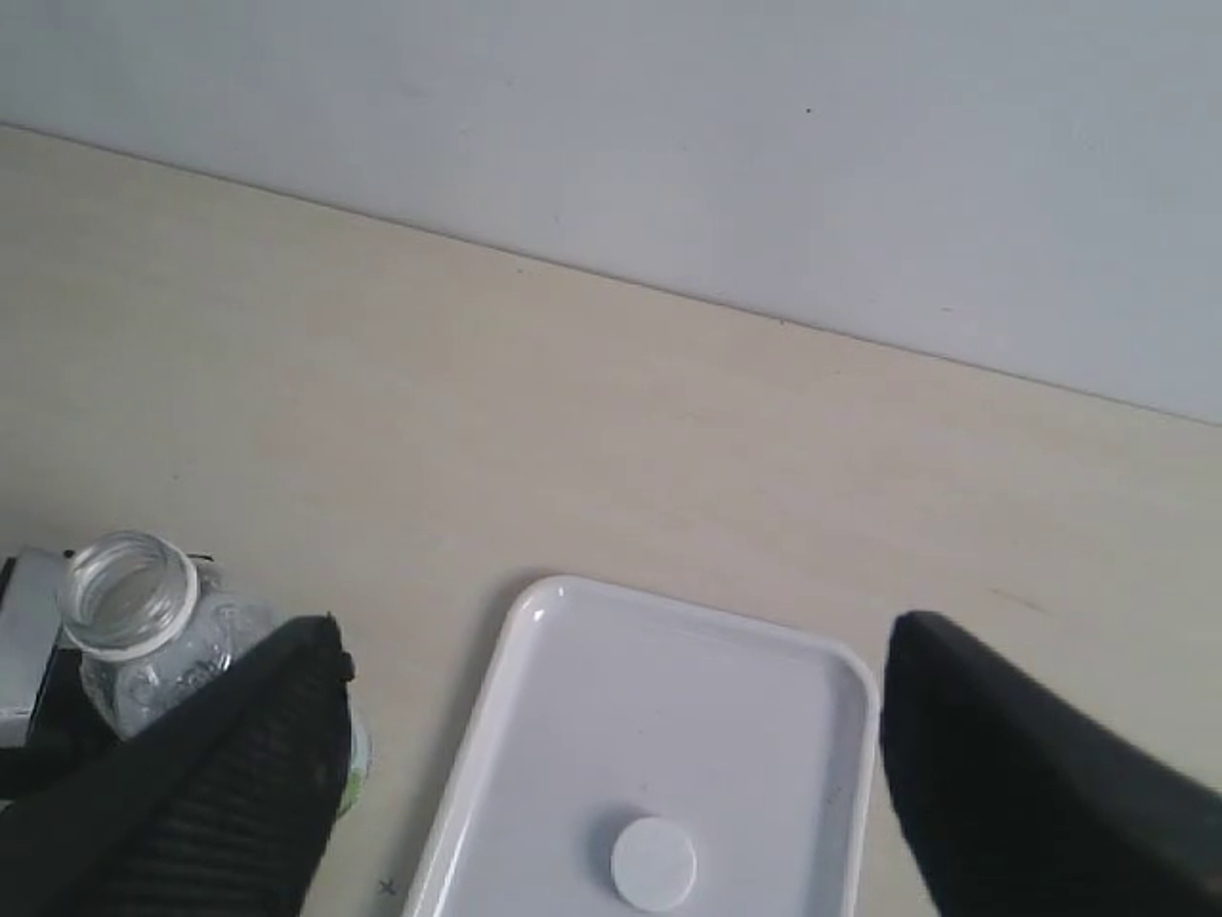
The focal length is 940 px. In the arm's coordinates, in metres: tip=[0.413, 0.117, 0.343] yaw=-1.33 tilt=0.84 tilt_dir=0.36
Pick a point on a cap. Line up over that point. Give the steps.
Cap: at (653, 866)
Going straight down, the gripper lands at: (692, 854)
Gap right in the picture ≈ -0.018 m
Gap up in the picture ≈ -0.005 m
Picture right, in the arm's axes = (cos(yaw), sin(yaw)) = (cos(-1.33), sin(-1.33)) = (0.238, -0.971)
Picture up, in the arm's axes = (-sin(yaw), cos(yaw)) = (0.971, 0.238)
Move = gap right × picture right + gap up × picture up = -0.018 × (0.238, -0.971) + (-0.005) × (0.971, 0.238) = (-0.009, 0.016) m
Target = tip + move = (0.413, 0.117) + (-0.009, 0.016) = (0.404, 0.133) m
Distance to move = √((-0.009)² + 0.016²) = 0.018 m
Lined up already (within 0.02 m)? 0.018 < 0.02, so yes
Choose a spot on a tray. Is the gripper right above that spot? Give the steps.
Tray: at (726, 698)
Going straight down, the gripper lands at: (692, 854)
Gap right in the picture ≈ 0.020 m
Gap up in the picture ≈ 0.073 m
Picture right, in the arm's axes = (cos(yaw), sin(yaw)) = (cos(-1.33), sin(-1.33)) = (0.238, -0.971)
Picture up, in the arm's axes = (-sin(yaw), cos(yaw)) = (0.971, 0.238)
Move = gap right × picture right + gap up × picture up = 0.020 × (0.238, -0.971) + 0.073 × (0.971, 0.238) = (0.076, -0.002) m
Target = tip + move = (0.413, 0.117) + (0.076, -0.002) = (0.489, 0.115) m
Distance to move = √(0.076² + (-0.002)²) = 0.076 m
Lined up (within 0.02 m)? 0.076 ≥ 0.02, so no
